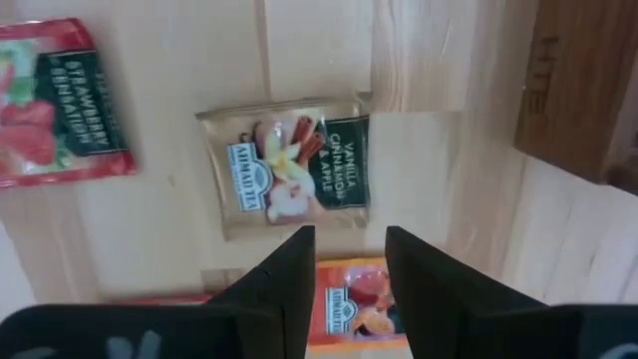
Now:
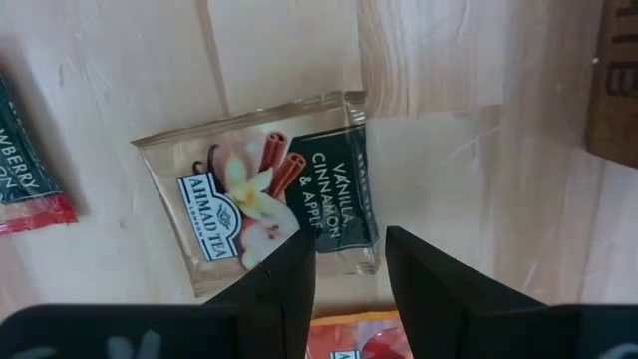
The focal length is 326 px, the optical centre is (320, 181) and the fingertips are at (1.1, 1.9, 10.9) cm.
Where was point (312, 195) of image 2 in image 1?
[327, 165]
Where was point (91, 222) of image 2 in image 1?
[144, 176]
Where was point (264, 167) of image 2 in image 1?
[294, 141]
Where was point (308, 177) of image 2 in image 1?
[326, 151]
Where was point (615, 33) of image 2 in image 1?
[536, 71]
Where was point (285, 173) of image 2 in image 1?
[310, 147]
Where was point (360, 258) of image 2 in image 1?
[356, 215]
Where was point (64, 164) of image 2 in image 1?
[133, 127]
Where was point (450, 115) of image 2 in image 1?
[428, 115]
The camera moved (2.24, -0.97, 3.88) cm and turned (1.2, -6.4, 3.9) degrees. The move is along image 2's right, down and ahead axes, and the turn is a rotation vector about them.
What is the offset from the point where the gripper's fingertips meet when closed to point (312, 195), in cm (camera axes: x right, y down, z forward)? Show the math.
Same point in image 1: (327, 165)
Lens distortion: small
Without the rotation = (327, 165) rotated by (-1.2, 6.4, -3.9) degrees = (363, 170)
Parallax in x = 363 − 312 = 51 px
Pixels from centre = 363 − 320 = 43 px
Depth = (focal length × move right − pixels from centre × move ahead) / parallax = (326 × 2.24 − 43 × 3.88) / 51 = (730.24 − 166.84) / 51 = 563.4 / 51 = 11.0 cm
Right of the camera = (x − centre x) × depth / focal length = (312 − 320) × 11.0 / 326 = -0.3 cm
Down from the camera = (y − centre y) × depth / focal length = (195 − 181) × 11.0 / 326 = 0.5 cm
Offset = (right, down, depth) − fingertips = (-0.3, 0.5, 11.0) − (1.1, 1.9, 10.9) = (-1.4, -1.4, 0.1) cm
Is that point where the fingertips would close? maybe
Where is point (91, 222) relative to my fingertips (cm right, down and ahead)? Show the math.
Same point in image 1: (144, 176)
Lens distortion: small
Without the rotation = (144, 176) rotated by (-1.2, 6.4, -3.9) degrees = (189, 193)
Parallax in x = 189 − 91 = 98 px
Pixels from centre = 189 − 320 = -131 px
Depth = (focal length × move right − pixels from centre × move ahead) / parallax = (326 × 2.24 − (-131) × 3.88) / 98 = (730.24 − (-508.28)) / 98 = 1238.52 / 98 = 12.6 cm
Right of the camera ≈ -9.0 cm
Down from the camera ≈ 1.6 cm
Offset = (right, down, depth) − fingertips = (-9.0, 1.6, 12.6) − (1.1, 1.9, 10.9) = (-10.1, -0.3, 1.7) cm
Is that point where the fingertips would close? no
